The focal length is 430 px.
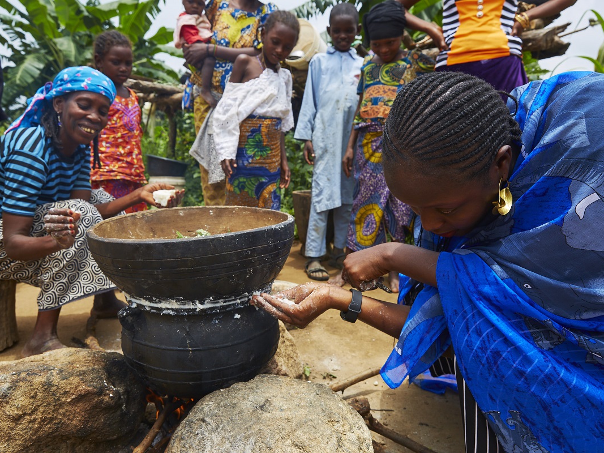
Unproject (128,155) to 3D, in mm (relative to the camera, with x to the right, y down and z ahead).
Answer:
(-1518, -622, 3737)

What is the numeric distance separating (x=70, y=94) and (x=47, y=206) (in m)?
0.65

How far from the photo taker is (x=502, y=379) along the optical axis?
1.28m

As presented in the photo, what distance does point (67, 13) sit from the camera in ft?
29.3

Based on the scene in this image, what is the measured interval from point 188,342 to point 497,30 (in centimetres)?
276

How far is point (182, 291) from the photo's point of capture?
148cm

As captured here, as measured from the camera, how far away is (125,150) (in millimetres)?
3715

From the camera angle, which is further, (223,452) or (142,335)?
(142,335)

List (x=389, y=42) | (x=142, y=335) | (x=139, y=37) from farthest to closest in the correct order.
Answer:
(x=139, y=37)
(x=389, y=42)
(x=142, y=335)

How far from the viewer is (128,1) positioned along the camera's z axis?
9272 millimetres

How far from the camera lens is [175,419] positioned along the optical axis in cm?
177

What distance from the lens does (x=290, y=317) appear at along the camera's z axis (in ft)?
4.80

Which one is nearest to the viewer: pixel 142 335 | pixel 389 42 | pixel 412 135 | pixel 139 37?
pixel 412 135

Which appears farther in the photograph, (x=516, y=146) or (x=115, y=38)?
(x=115, y=38)

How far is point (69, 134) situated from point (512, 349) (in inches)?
94.7

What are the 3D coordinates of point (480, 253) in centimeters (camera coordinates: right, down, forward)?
(57, 9, 139)

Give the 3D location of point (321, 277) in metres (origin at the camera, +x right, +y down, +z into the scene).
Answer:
(0.19, 0.50, 4.23)

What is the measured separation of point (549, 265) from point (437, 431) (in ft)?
3.55

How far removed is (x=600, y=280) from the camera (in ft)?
4.05

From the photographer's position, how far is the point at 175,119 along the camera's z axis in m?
8.43

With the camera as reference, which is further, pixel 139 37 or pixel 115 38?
pixel 139 37

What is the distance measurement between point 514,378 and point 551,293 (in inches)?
10.6

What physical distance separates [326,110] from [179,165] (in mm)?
3551
